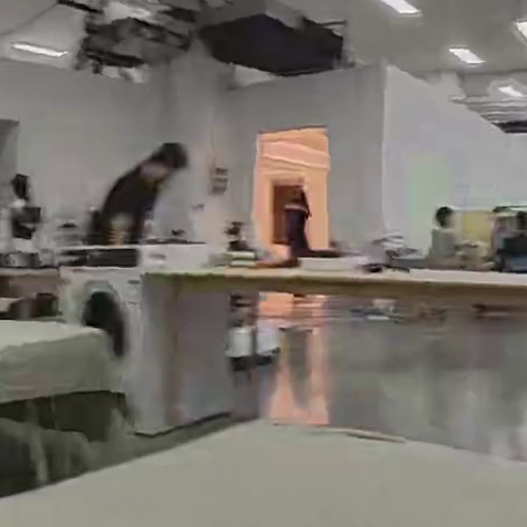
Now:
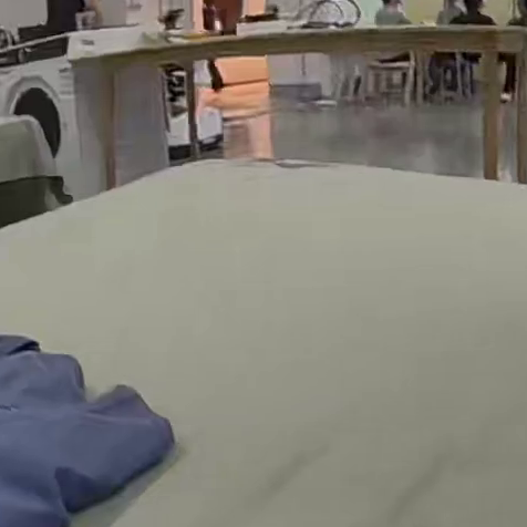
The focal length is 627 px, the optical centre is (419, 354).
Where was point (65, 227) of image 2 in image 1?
[133, 491]
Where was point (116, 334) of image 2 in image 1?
out of view
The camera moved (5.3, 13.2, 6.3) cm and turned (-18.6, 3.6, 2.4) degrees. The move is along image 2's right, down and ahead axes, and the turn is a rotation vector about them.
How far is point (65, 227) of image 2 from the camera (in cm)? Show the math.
Same point in image 1: (133, 491)
Lens distortion: too large to triangulate
Depth ≈ 86.7 cm
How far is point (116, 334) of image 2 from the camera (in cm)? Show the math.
Same point in image 1: out of view, so can't triangulate
Depth ≈ 51.4 cm
